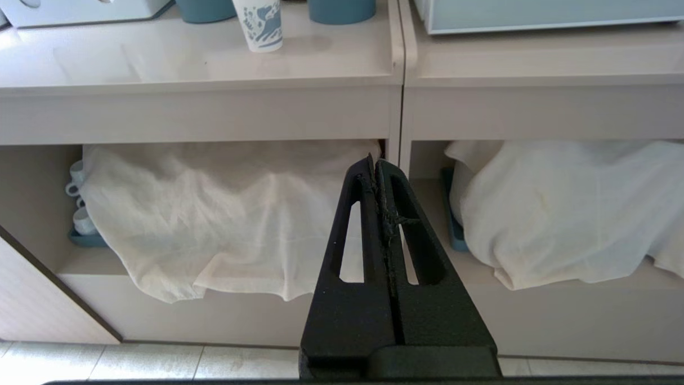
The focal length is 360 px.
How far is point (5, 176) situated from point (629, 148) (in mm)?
1222

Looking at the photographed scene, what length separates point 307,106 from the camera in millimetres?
505

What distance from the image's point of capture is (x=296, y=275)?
32.13 inches

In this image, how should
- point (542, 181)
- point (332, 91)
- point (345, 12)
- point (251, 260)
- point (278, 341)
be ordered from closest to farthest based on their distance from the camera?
1. point (332, 91)
2. point (345, 12)
3. point (542, 181)
4. point (251, 260)
5. point (278, 341)

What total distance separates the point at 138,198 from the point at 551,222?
895mm

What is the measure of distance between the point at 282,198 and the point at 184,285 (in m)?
0.33

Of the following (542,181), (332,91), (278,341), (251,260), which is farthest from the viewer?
(278,341)

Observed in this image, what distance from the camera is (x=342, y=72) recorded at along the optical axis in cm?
47.7

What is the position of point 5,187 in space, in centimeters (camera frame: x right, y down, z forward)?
(-70.4, -0.9, 76.9)

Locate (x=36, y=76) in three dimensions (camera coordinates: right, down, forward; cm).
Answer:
(-44.5, -16.9, 53.4)

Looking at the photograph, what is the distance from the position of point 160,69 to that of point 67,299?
0.75 metres

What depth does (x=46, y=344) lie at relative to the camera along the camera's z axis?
1183 mm

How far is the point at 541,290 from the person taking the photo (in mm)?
792

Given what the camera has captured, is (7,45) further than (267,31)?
Yes

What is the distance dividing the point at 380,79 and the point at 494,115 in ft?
0.54

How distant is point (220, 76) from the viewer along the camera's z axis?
493mm

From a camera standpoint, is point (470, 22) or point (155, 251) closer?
point (470, 22)

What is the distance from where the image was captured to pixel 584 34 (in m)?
0.52

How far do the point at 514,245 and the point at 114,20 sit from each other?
0.91m

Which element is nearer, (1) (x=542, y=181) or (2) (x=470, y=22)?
(2) (x=470, y=22)

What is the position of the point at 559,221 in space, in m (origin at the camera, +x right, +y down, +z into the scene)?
(0.440, 0.059, 0.742)

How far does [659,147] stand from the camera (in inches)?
24.67

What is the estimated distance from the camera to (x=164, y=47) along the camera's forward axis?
0.58m
